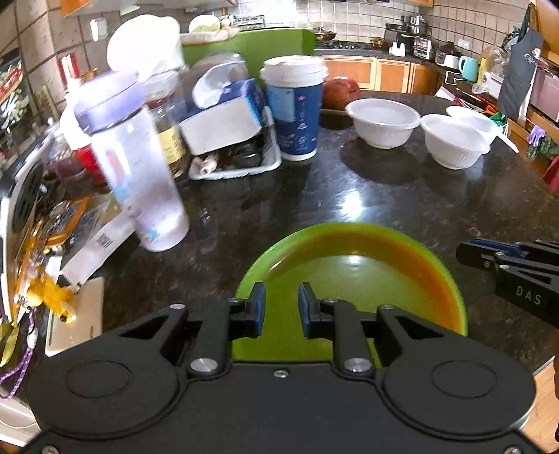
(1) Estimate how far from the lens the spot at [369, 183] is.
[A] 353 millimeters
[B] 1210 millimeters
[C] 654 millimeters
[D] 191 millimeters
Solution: [A]
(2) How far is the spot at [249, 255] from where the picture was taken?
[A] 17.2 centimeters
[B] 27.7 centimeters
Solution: [B]
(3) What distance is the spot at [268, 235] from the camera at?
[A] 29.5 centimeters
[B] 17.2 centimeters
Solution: [A]
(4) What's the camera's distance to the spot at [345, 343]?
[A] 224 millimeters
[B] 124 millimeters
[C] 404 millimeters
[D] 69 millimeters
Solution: [D]
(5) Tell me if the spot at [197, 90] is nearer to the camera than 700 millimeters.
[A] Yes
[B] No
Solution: [A]
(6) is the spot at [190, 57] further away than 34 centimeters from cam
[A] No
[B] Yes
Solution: [B]
